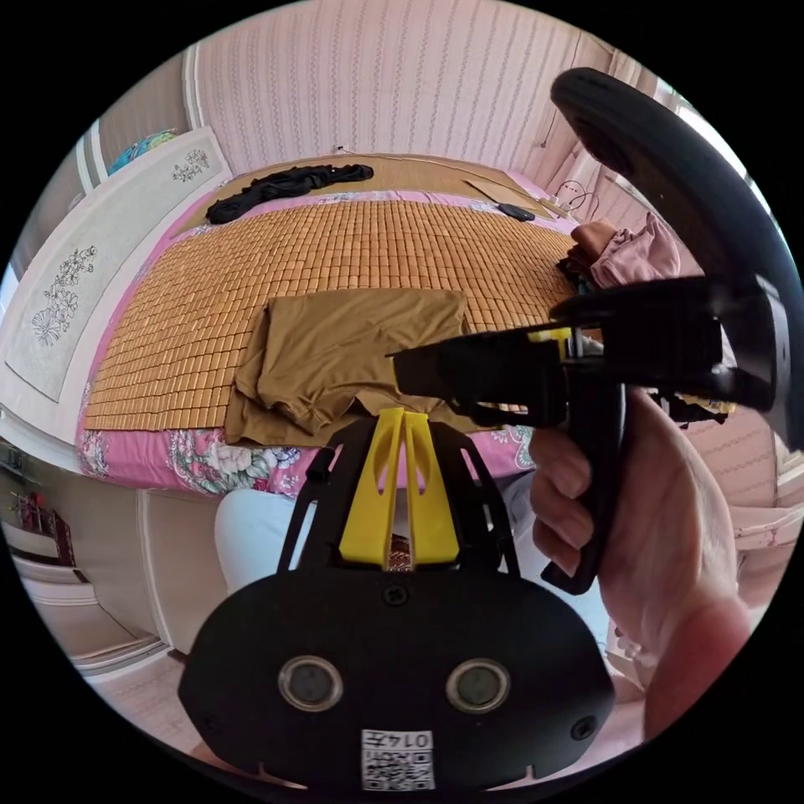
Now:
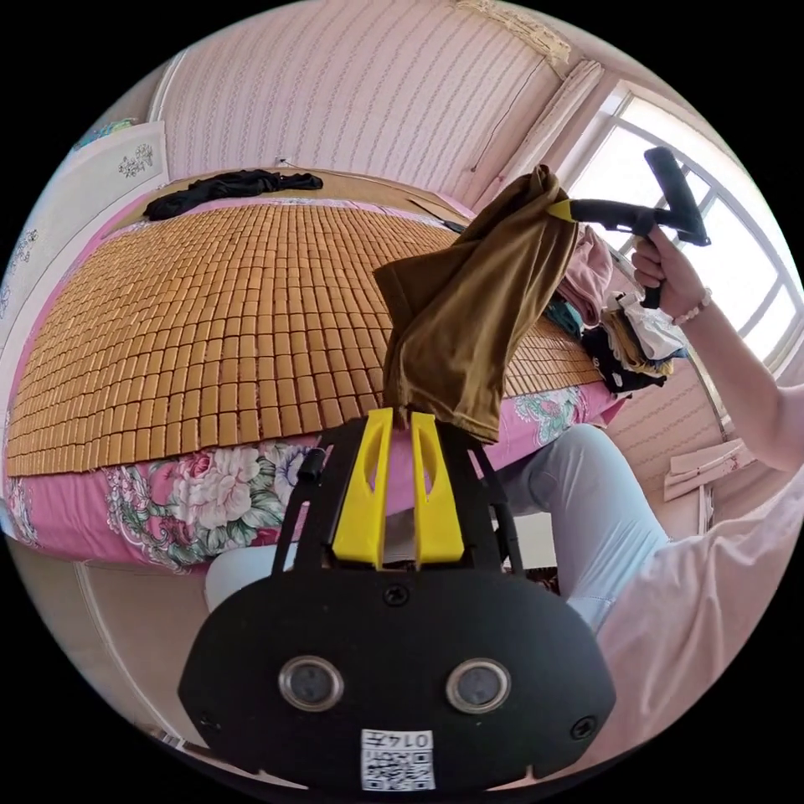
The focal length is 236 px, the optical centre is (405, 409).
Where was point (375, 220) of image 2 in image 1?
[413, 212]
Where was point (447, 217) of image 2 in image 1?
[506, 199]
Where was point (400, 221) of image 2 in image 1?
[443, 210]
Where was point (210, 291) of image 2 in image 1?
[248, 304]
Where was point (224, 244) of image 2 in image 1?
[265, 255]
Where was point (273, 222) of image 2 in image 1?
[311, 226]
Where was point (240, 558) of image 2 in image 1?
[239, 494]
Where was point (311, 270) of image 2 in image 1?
[329, 280]
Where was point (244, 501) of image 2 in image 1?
[246, 461]
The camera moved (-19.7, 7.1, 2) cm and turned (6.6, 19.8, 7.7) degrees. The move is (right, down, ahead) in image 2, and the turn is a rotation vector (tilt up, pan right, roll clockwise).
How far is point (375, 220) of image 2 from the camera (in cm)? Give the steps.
Match in image 1: (413, 212)
Lens distortion: too large to triangulate
Depth ≈ 69.8 cm
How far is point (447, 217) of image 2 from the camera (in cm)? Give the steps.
Match in image 1: (506, 199)
Lens distortion: too large to triangulate
Depth ≈ 107.2 cm
